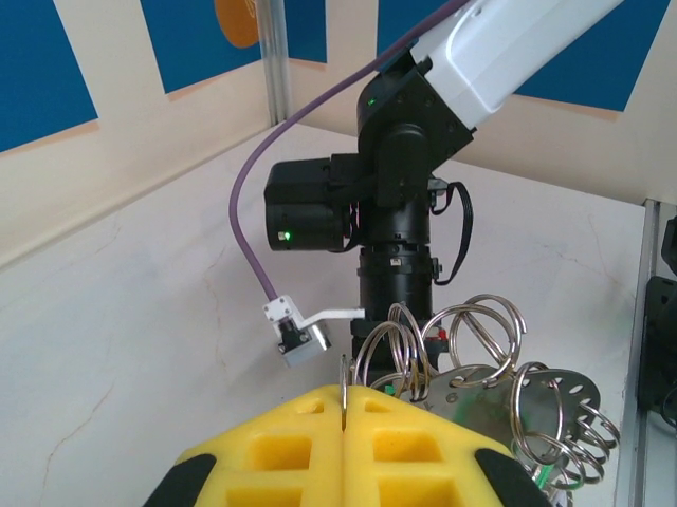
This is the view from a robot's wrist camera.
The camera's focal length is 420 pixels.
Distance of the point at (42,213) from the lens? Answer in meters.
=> around 0.60 m
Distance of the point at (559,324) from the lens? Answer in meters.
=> around 0.45 m
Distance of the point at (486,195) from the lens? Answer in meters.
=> around 0.66 m
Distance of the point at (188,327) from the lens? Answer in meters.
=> around 0.46 m
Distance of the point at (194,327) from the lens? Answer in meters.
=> around 0.46 m
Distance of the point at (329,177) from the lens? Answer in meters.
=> around 0.31 m
